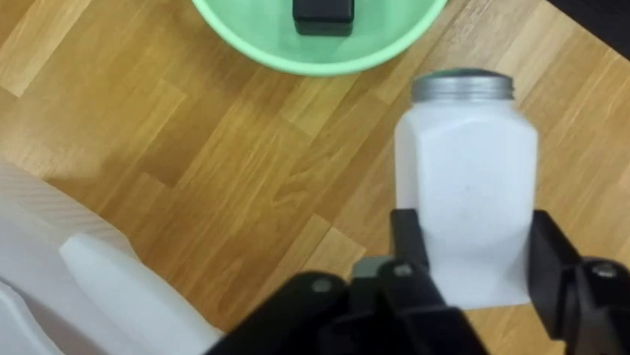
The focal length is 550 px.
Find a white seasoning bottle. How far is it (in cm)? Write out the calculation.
Position in the image: (465, 138)
Endpoints: (396, 188), (534, 188)
Span in the image = 534 - 396 = 138 px
True span ≈ 4.1 cm
Distance = focal length * true span / span in the image = 550 * 4.1 / 138 = 16.3 cm
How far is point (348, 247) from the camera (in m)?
0.355
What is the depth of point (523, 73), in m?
0.362
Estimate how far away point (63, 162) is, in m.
0.344
